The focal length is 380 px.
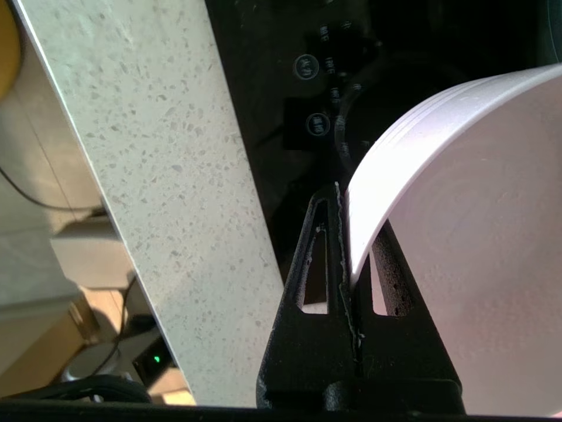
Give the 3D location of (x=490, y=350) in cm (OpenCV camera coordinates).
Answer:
(10.7, 7.1, 18.5)

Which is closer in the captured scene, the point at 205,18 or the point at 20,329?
the point at 205,18

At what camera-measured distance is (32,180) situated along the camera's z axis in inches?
47.66

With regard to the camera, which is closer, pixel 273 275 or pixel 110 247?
pixel 273 275

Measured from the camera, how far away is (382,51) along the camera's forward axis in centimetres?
21.5

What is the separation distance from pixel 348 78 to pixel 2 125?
1279 millimetres

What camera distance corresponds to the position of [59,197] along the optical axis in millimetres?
1231

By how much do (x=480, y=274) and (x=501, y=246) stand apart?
18 mm

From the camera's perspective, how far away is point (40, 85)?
111.5 centimetres

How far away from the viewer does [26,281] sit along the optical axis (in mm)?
1337

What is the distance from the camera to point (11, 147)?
3.859 ft

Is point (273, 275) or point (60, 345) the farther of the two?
point (60, 345)

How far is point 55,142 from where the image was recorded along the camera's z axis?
46.09 inches

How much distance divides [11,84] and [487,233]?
4.261 ft

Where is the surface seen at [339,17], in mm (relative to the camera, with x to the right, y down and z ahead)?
(33, -108, 211)

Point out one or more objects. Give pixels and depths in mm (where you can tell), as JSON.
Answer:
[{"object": "black cooktop", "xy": [290, 88]}, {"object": "pale pink plate", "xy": [511, 234], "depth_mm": 183}]

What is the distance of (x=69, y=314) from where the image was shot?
52.80 inches

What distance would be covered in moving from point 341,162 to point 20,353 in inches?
52.77
